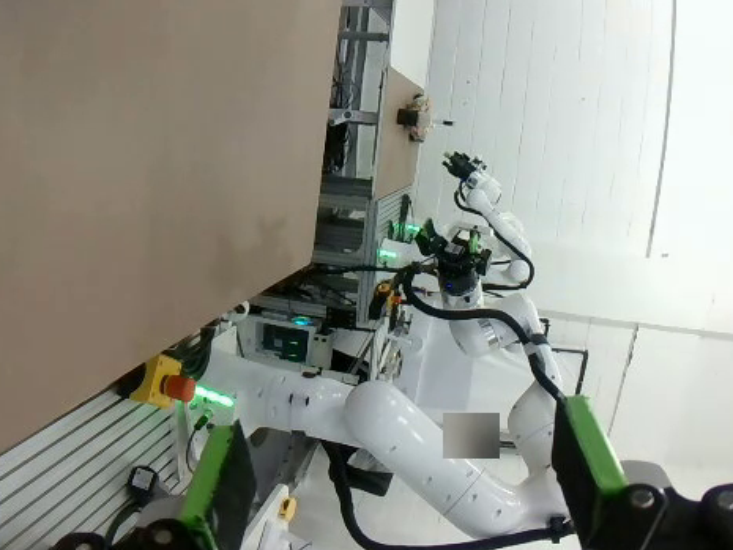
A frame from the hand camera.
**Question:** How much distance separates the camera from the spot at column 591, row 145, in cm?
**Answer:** It's 417.9 centimeters away.

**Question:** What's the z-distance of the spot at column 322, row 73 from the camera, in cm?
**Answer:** Maybe 102.7 centimeters.

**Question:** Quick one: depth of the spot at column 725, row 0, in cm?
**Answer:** About 364.7 centimeters from the camera.

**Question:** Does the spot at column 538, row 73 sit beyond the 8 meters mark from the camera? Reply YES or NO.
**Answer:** NO

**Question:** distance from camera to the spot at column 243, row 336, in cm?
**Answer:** Roughly 307.1 centimeters.

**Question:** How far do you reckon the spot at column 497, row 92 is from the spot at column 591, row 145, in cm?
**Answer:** The distance is about 86.9 centimeters.

